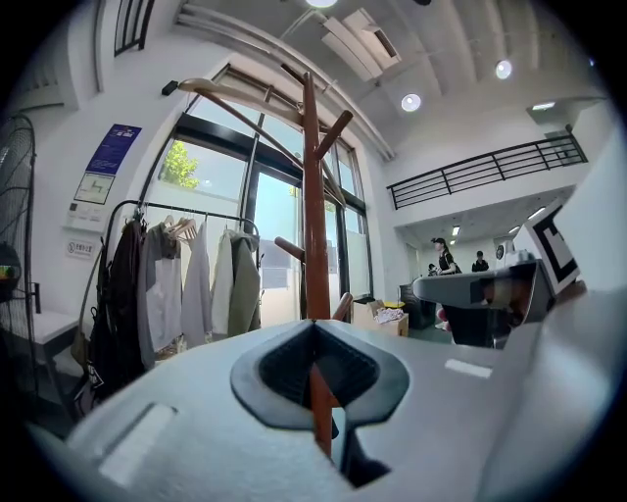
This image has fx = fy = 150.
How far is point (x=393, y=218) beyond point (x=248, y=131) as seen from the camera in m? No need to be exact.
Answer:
about 2.0 m
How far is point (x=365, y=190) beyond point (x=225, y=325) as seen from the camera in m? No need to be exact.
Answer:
about 2.3 m
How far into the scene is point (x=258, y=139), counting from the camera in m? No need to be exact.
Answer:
about 1.5 m
